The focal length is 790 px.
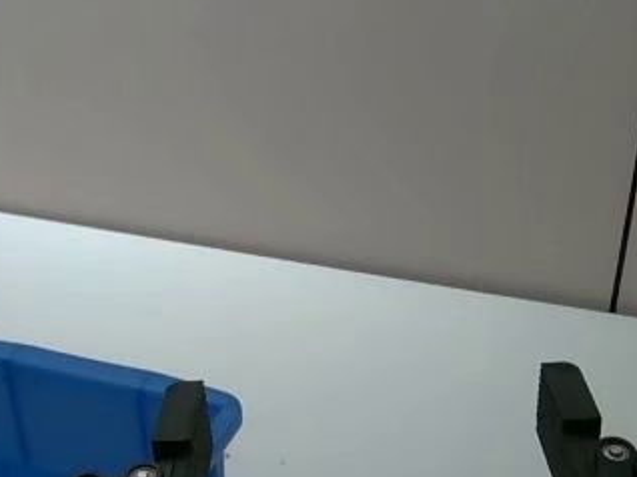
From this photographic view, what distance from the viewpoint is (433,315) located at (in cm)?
57.0

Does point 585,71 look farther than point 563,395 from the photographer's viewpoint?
Yes

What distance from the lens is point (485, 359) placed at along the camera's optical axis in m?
0.52

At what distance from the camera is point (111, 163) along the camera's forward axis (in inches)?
26.50

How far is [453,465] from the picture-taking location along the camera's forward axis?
43.7 cm

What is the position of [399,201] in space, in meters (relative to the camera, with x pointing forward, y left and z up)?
(0.601, -0.062, 0.029)

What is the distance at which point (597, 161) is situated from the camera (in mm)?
537

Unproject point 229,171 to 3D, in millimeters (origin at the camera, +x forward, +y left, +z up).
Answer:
(640, 71, 55)

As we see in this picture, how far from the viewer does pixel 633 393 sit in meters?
0.49

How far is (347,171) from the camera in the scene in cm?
60.5

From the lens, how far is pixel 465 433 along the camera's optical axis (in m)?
0.46

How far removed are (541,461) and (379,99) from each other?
27.3 centimetres

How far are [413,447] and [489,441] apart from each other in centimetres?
4.4

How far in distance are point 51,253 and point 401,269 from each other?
0.28 m

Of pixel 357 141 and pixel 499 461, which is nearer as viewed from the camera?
pixel 499 461

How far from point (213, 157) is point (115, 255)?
11.3 cm

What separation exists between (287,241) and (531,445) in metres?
0.27

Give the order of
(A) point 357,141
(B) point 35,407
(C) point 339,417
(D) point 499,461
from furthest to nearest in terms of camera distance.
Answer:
(A) point 357,141
(C) point 339,417
(D) point 499,461
(B) point 35,407

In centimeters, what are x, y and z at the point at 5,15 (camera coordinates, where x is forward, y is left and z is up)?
(64.5, 25.6, 18.3)

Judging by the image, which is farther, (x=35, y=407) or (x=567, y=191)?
(x=567, y=191)

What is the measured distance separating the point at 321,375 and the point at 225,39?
0.26 meters

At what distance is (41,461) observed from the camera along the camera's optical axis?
1.387 ft

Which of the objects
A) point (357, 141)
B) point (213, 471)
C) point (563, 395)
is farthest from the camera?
point (357, 141)
